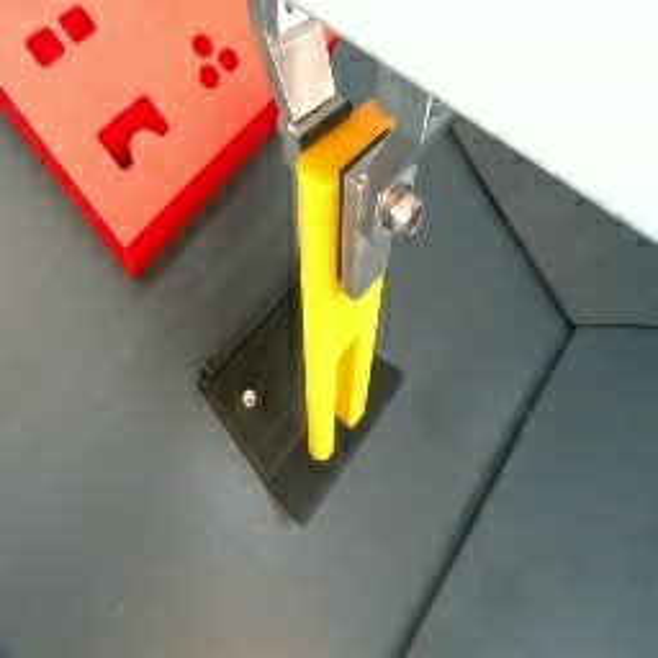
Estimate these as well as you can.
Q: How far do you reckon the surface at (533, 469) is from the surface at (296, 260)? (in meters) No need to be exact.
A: The distance separating the surface at (533, 469) and the surface at (296, 260) is roughly 0.26 m.
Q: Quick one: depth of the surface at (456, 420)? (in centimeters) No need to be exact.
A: Looking through the camera, the surface at (456, 420) is about 37 cm away.
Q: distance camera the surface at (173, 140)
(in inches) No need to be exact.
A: The surface at (173, 140) sits 11 in from the camera.
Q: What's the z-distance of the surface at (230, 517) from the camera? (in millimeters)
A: The distance from the camera to the surface at (230, 517) is 296 mm.
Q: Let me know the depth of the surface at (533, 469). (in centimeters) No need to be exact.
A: From the lens, the surface at (533, 469) is about 36 cm away.
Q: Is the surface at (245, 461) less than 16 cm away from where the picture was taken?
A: no
